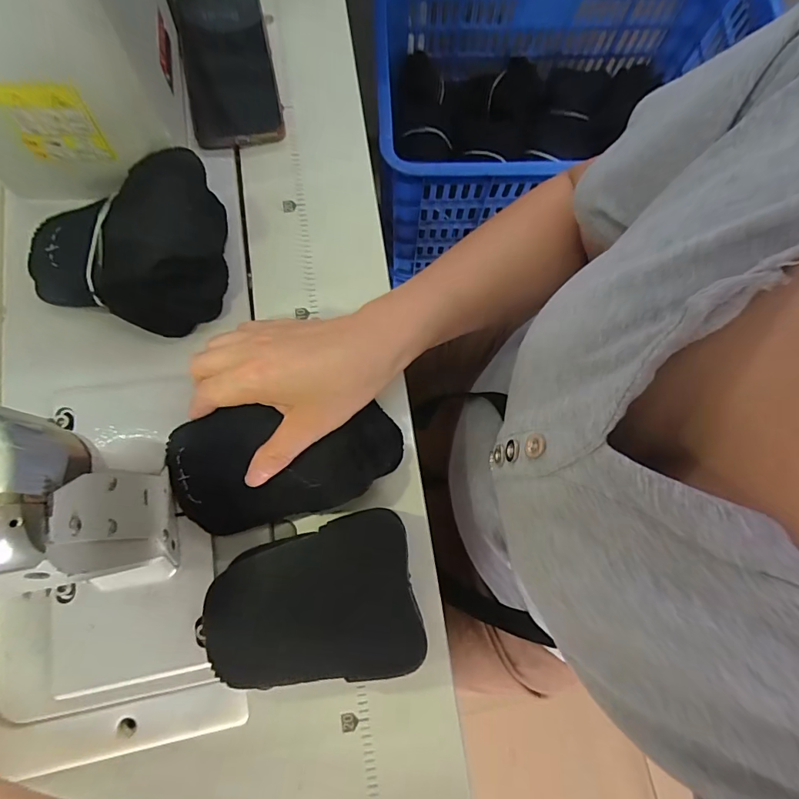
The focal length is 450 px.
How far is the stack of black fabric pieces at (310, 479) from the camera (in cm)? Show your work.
Edges: (171, 489), (401, 432)
True span ≈ 16.2 cm
Span in the image = √((401 − 171)² + (489 − 432)²) = 237 px
Distance from the camera = focal length × true span / span in the image = 450 × 16.2 / 237 = 30.8 cm
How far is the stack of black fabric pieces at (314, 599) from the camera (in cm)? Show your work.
Edges: (199, 622), (423, 622)
True span ≈ 14.7 cm
Span in the image = 423 − 199 = 224 px
Distance from the camera = focal length × true span / span in the image = 450 × 14.7 / 224 = 29.5 cm
